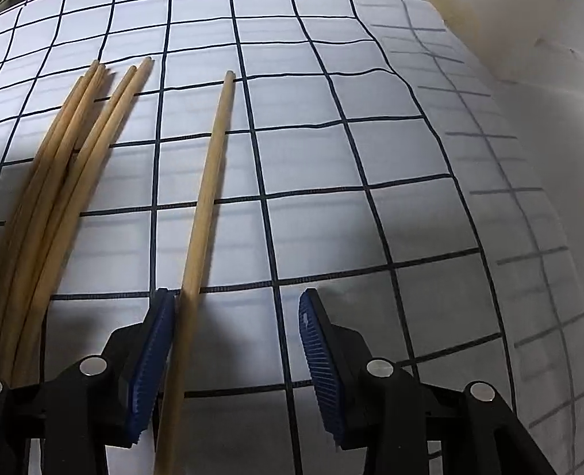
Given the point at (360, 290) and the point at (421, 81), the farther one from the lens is the point at (421, 81).
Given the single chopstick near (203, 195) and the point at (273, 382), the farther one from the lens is the single chopstick near (203, 195).
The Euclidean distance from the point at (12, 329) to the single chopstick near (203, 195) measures 10.0 cm.
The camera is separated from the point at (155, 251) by 13.5 cm.
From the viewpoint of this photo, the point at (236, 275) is 13.4 cm away.
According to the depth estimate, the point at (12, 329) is 10.5 cm from the camera.
